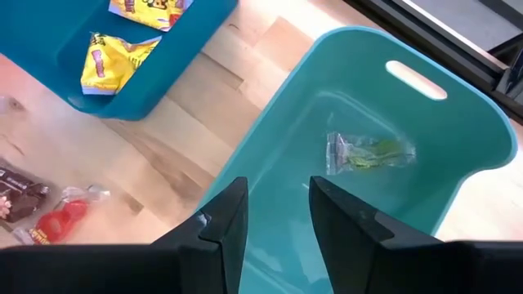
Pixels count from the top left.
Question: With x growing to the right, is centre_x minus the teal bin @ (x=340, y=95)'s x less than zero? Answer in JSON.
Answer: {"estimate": "yes"}

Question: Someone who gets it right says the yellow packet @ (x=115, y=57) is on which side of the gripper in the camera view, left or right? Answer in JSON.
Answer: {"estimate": "left"}

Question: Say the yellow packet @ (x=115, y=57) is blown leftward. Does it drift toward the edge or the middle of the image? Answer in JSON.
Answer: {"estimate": "the edge"}

